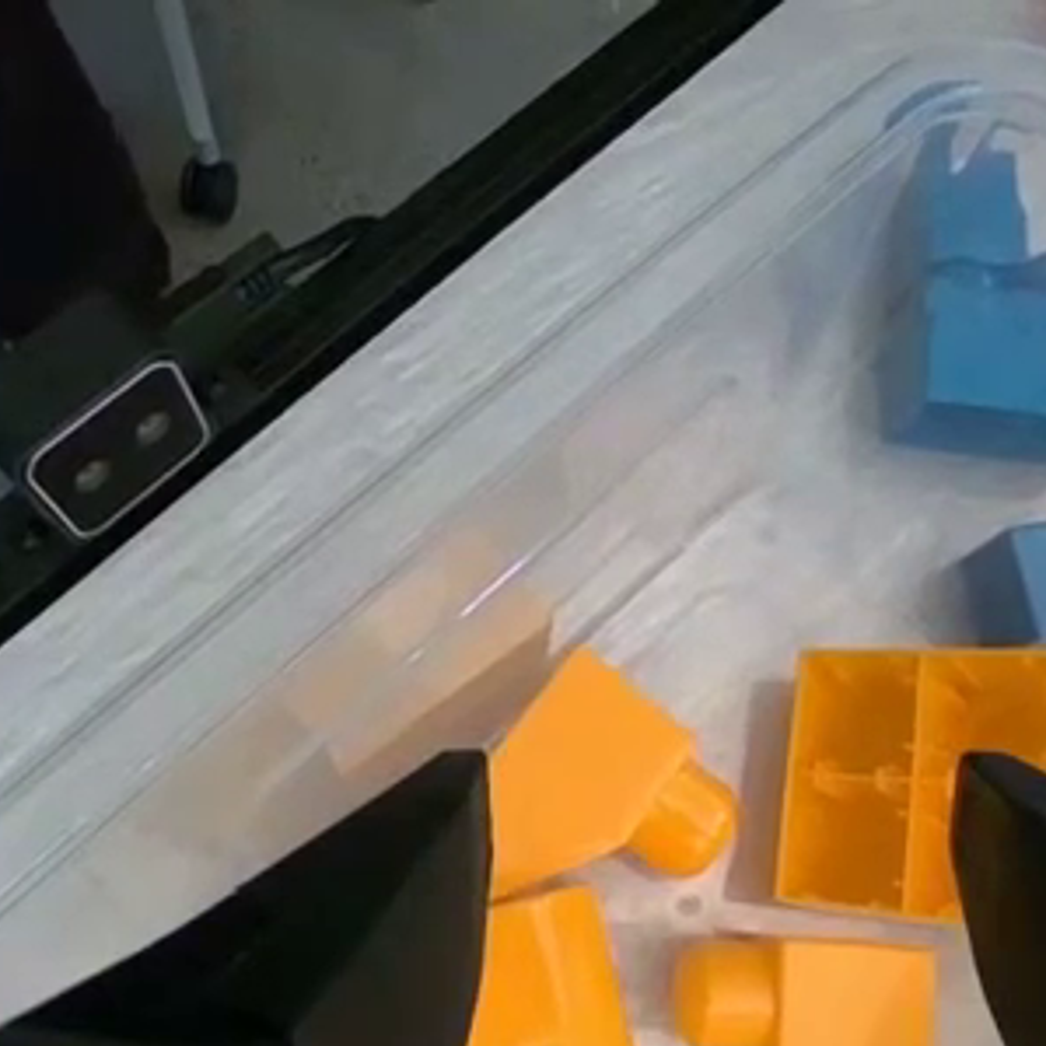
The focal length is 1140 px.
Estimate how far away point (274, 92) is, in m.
1.195
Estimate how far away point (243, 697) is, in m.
0.299
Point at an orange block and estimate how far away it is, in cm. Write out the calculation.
Pixel: (816, 1009)
Edges: (672, 1001), (933, 1016)
Size in the image = √((933 - 672)² + (1016 - 1001)²) = 261 px
True size ≈ 6.3 cm
Depth = focal length · true size / size in the image = 1140 · 6.3 / 261 = 27.5 cm
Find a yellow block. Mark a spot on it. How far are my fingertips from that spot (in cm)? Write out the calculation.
Where the fingertips would meet: at (729, 823), depth ≈ 10.9 cm
Yellow block: at (893, 711), depth ≈ 27.9 cm
Forward = object depth - fingertip depth = 27.9 - 10.9 = 17.0 cm
Right of the fingertips ≈ 5.7 cm
Down from the fingertips ≈ 0.2 cm
Total distance = √(forward² + right² + down²) = √(17.0² + 5.7² + 0.2²) = 17.9 cm
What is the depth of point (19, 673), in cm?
29.3
